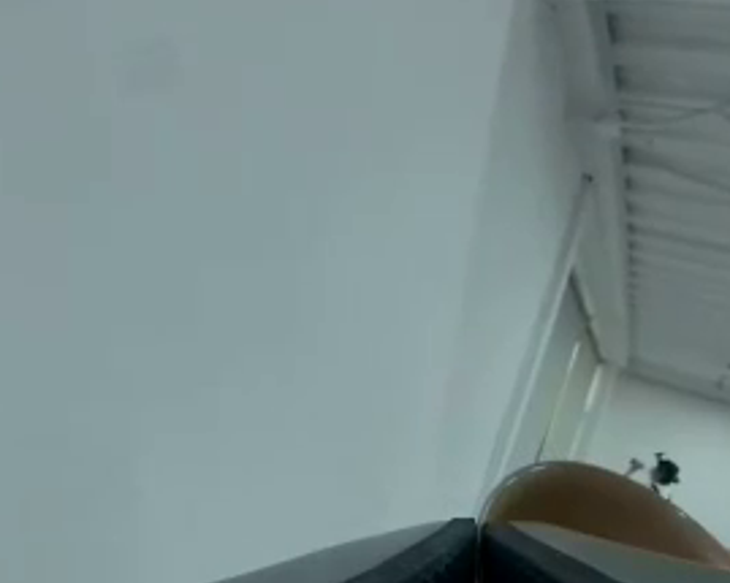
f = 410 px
what's the gap in depth from the spot at x=237, y=158 to the spot at x=335, y=492 -> Around 28.2 cm
Which of these is closer to the viewer: the spot at x=682, y=128 or the spot at x=476, y=291? -> The spot at x=476, y=291
What's the camera depth reading for the spot at x=400, y=497? -> Around 101.5 cm
Which object, the spot at x=685, y=394 or the spot at x=717, y=220, has more distance to the camera? -> The spot at x=685, y=394
